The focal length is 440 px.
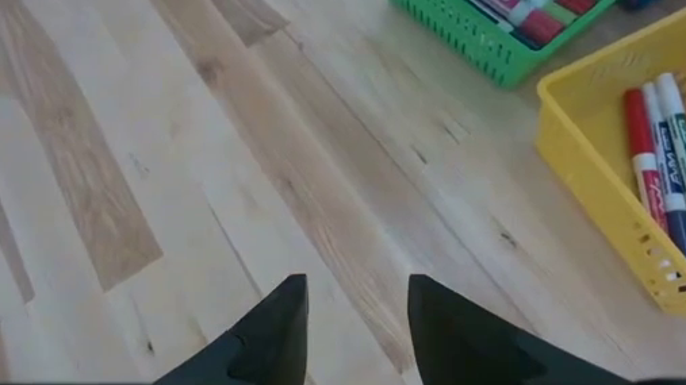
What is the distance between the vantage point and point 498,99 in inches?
12.32

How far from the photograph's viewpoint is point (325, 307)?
26.6cm

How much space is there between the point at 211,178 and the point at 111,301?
106 millimetres

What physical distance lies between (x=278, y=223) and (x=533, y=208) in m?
0.162

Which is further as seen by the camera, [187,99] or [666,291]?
[187,99]

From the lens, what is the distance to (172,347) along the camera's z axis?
262 mm

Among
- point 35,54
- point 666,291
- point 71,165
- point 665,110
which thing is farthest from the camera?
point 35,54

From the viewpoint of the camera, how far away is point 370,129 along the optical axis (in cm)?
31.2

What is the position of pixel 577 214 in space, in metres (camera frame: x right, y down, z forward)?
(0.143, 0.014, 0.277)

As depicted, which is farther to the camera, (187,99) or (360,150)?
(187,99)

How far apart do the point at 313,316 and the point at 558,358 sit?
21.1 cm

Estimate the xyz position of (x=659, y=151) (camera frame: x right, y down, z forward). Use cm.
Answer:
(18.9, -2.4, 27.5)

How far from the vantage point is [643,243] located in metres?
0.230

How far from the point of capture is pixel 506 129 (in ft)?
0.997

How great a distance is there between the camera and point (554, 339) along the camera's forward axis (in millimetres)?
250

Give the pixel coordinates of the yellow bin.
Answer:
(613, 157)

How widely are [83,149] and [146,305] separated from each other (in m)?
0.139

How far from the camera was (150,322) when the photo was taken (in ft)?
0.884
